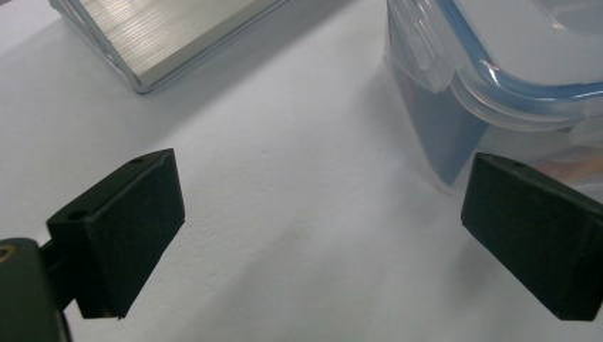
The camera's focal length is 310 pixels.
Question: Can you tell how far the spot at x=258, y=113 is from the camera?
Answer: About 176 millimeters.

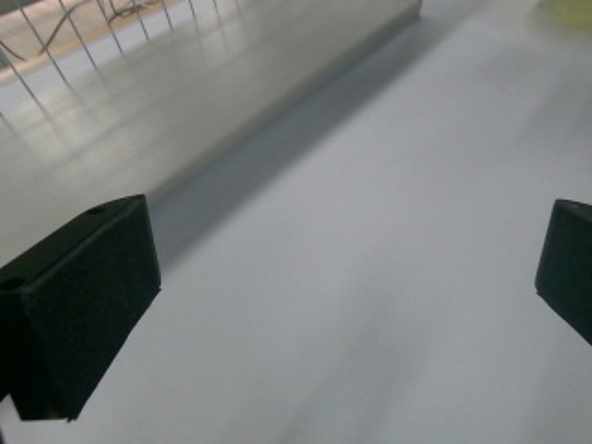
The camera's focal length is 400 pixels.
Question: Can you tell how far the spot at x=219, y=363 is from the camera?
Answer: About 182 millimeters.

